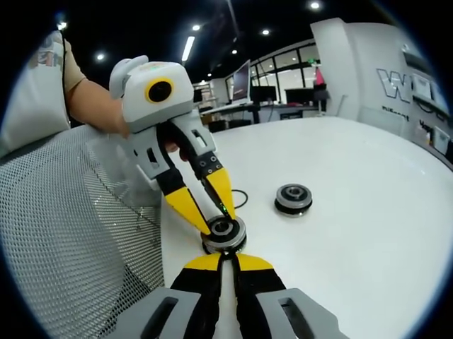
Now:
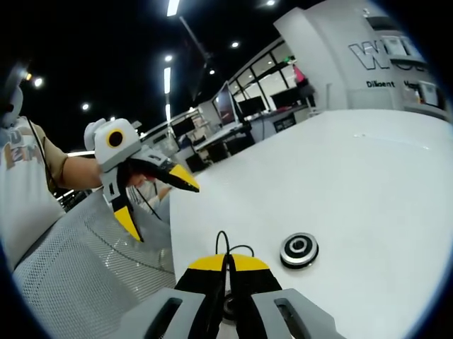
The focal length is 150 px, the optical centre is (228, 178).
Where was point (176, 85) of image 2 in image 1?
[195, 55]
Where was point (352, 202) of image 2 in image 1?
[344, 180]
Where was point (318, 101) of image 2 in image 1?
[329, 107]
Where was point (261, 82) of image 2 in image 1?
[279, 75]
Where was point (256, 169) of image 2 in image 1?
[258, 140]
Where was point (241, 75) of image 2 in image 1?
[262, 63]
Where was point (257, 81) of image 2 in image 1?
[276, 73]
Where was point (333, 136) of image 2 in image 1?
[336, 135]
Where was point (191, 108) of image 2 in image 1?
[203, 81]
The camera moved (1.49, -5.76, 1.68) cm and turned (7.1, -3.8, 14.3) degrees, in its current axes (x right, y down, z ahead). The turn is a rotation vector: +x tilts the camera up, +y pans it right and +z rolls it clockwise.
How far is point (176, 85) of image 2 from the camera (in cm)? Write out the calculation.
In image 1: (195, 55)
Lens distortion: too large to triangulate
Depth ≈ 317.1 cm
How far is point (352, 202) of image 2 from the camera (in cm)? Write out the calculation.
In image 1: (344, 180)
Lens distortion: too large to triangulate
Depth ≈ 16.4 cm
